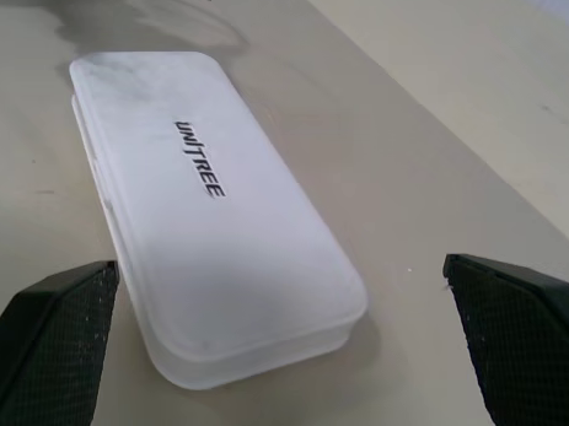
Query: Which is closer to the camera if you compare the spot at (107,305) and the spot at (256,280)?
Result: The spot at (107,305).
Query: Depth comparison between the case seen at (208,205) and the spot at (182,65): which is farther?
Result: The spot at (182,65).
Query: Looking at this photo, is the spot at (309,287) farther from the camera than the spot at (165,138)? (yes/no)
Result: No.
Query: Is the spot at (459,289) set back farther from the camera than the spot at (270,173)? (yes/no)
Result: No.
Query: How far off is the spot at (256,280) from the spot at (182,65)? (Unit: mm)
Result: Approximately 140 millimeters.
